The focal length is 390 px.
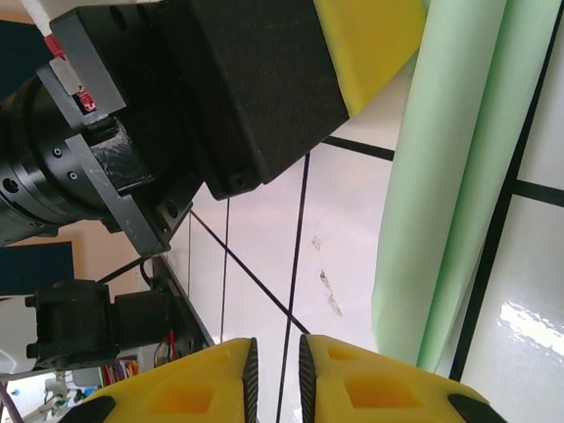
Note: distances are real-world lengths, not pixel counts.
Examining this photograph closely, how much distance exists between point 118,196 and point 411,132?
85 mm

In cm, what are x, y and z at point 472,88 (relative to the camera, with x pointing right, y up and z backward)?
(5.1, 3.3, -10.4)

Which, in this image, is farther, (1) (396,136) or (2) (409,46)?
(1) (396,136)

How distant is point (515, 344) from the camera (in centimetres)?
10.6

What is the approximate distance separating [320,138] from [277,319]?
0.143 m

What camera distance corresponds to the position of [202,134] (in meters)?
0.127

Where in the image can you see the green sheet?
[447,191]

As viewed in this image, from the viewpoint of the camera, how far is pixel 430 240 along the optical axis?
11.5 centimetres

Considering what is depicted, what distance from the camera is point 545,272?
0.323 feet

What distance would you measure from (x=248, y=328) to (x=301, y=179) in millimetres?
127

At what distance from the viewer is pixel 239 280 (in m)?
0.278

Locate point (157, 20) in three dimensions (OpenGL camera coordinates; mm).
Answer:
(-36, 55, -111)

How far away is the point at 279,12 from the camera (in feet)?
0.333

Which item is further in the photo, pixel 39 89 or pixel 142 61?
pixel 39 89

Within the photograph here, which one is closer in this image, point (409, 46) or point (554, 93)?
point (554, 93)

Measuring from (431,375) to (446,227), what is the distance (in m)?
0.057

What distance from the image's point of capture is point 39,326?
0.355 m

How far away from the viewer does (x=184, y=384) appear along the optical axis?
69mm
